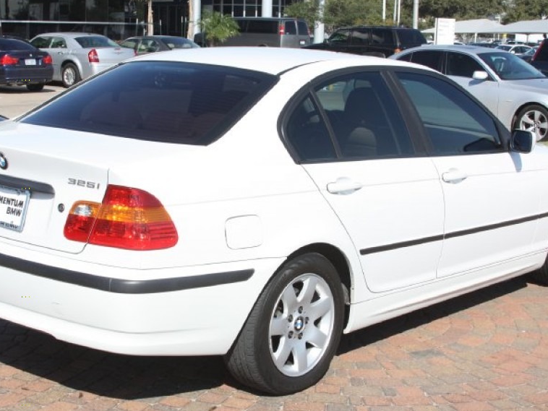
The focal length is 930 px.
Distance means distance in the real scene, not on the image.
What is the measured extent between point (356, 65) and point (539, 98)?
10.5 meters

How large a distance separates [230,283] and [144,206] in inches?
21.1

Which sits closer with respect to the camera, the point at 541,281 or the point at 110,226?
the point at 110,226

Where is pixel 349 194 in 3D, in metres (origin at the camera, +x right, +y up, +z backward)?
(0.39, 0.06, -4.77)

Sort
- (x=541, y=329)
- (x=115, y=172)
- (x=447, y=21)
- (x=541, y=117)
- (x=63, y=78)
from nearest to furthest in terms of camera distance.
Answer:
(x=115, y=172) < (x=541, y=329) < (x=541, y=117) < (x=63, y=78) < (x=447, y=21)

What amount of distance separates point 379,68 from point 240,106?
1.16 metres

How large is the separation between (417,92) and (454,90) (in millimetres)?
423

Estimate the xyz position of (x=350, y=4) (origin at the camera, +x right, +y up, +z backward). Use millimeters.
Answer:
(5953, 15704, -72634)

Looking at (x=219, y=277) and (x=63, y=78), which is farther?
(x=63, y=78)

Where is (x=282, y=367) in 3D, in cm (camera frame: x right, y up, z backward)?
(4, -79, -453)

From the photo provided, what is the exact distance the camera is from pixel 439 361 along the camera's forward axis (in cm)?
522

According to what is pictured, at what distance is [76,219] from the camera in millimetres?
4062

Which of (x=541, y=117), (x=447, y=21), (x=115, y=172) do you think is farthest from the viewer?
(x=447, y=21)

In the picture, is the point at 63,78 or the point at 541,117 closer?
the point at 541,117

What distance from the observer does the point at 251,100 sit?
4639mm

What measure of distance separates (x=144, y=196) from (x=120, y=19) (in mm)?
40074

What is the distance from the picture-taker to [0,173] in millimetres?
4376

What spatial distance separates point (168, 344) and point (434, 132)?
2400 millimetres

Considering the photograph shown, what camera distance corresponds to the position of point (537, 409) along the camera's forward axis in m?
4.58

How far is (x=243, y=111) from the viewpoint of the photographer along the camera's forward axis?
4.57 m

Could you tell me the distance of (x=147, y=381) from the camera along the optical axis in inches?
187

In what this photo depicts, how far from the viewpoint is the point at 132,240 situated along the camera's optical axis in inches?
156

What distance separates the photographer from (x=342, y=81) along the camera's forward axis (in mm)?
5183
